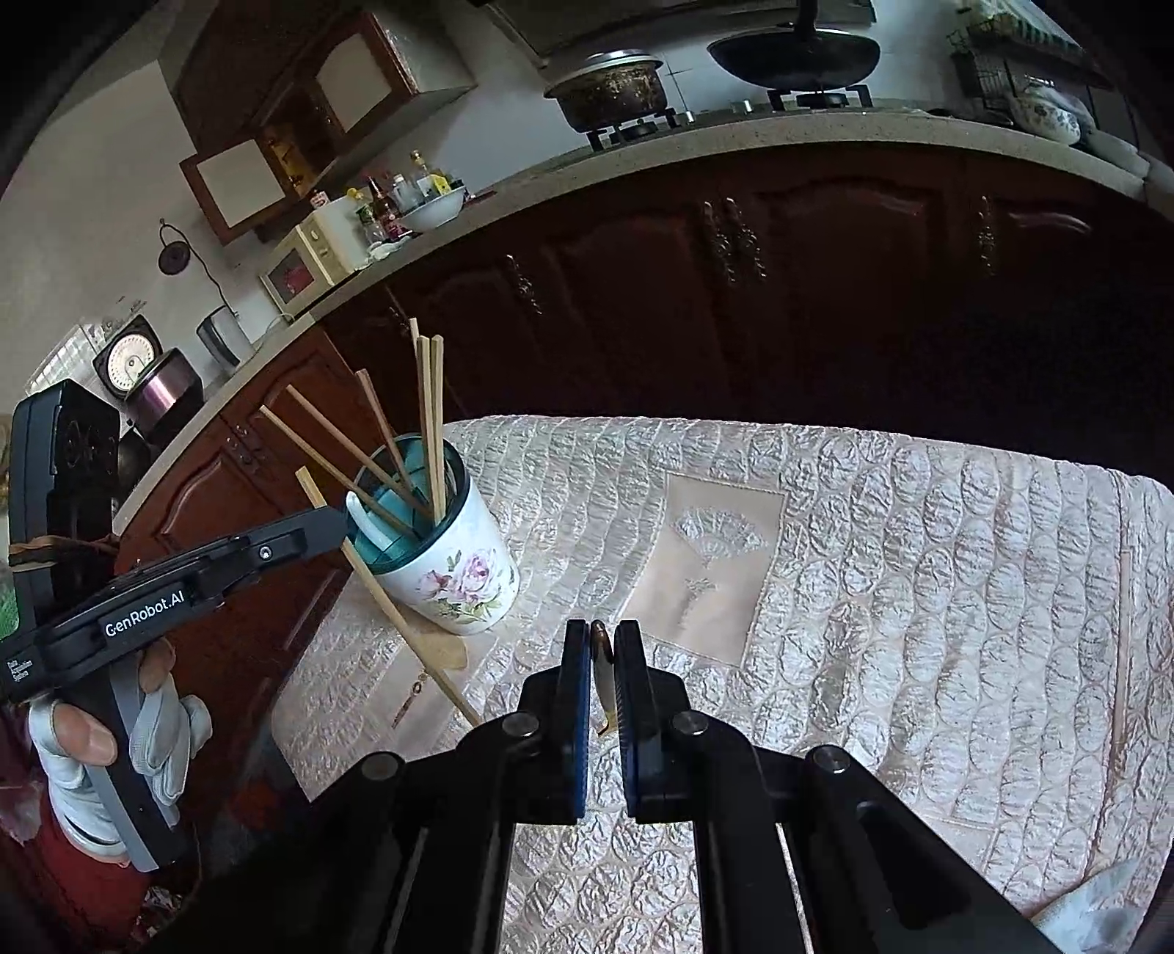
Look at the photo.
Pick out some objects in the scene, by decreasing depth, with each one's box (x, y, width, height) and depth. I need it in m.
- microwave oven: [260, 196, 111, 123]; 1.114 m
- white bowl: [401, 186, 66, 46]; 0.839 m
- white floral utensil holder: [373, 443, 146, 192]; 0.335 m
- wooden chopstick: [417, 335, 25, 190]; 0.246 m

